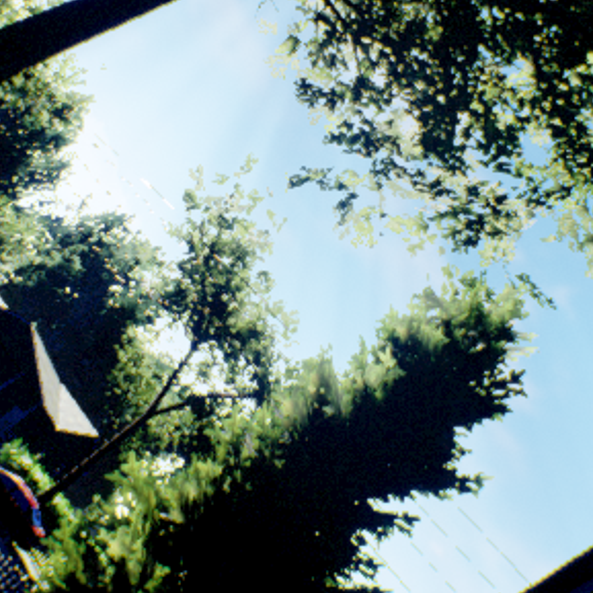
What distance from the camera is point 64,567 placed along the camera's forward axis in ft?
48.4

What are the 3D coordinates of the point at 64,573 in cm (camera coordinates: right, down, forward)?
(-488, 567, 1451)

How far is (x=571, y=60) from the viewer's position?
9304 millimetres

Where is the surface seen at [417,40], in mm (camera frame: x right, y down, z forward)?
(1693, -3629, 8836)

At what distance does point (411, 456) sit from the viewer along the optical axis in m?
17.1

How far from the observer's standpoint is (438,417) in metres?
18.2

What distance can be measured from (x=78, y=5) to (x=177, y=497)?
475 inches

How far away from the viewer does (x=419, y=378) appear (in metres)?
18.4

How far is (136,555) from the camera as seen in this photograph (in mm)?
14155

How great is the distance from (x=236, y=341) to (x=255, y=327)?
7.98m

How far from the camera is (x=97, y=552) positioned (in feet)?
55.3

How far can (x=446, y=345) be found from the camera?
18.9 meters

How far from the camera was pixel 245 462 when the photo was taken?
16.2m

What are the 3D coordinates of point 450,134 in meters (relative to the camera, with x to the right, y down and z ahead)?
(2.25, -2.43, 9.44)
